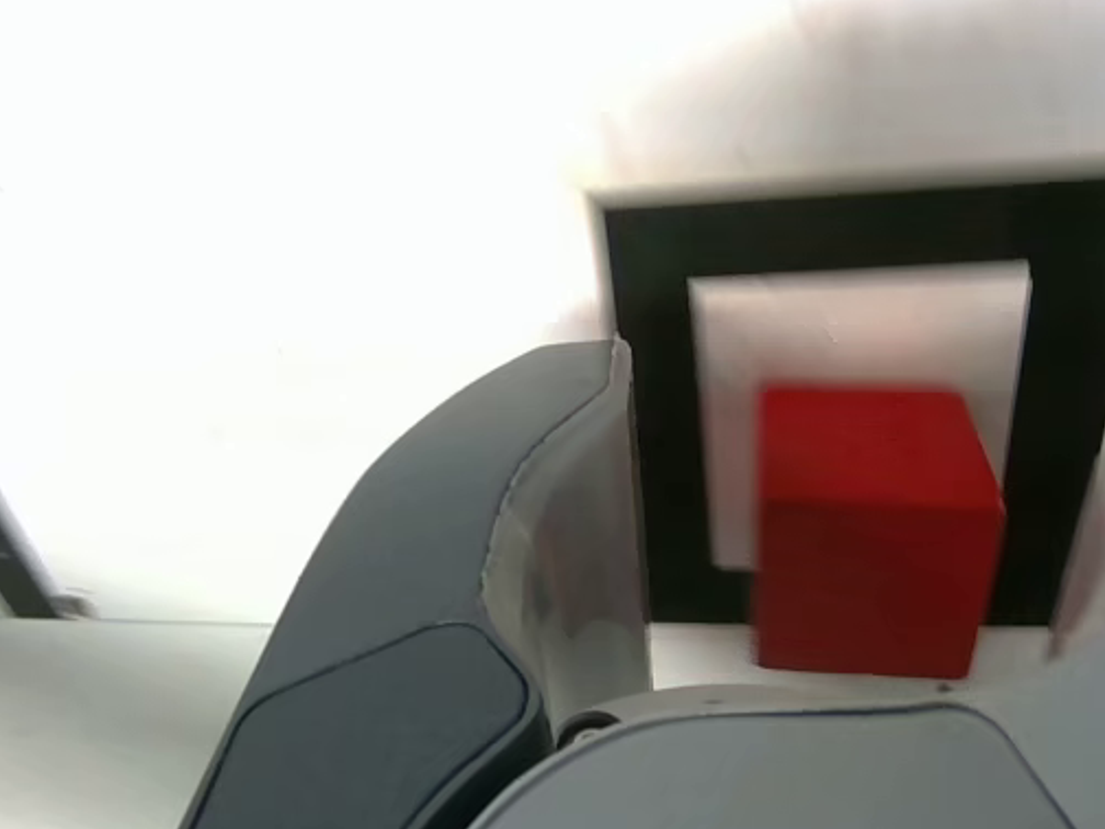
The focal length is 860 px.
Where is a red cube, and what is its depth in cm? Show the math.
Pixel: (878, 487)
Edge pixels: (757, 527), (1000, 536)
Apparent size = sqrt((1000 - 757)**2 + (536 - 527)**2) = 243 px
True size ~ 3.9 cm
Distance from the camera = focal length * true size / apparent size = 860 * 3.9 / 243 = 13.8 cm
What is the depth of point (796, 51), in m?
0.142
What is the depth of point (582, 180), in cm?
15.8
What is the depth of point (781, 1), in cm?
13.9
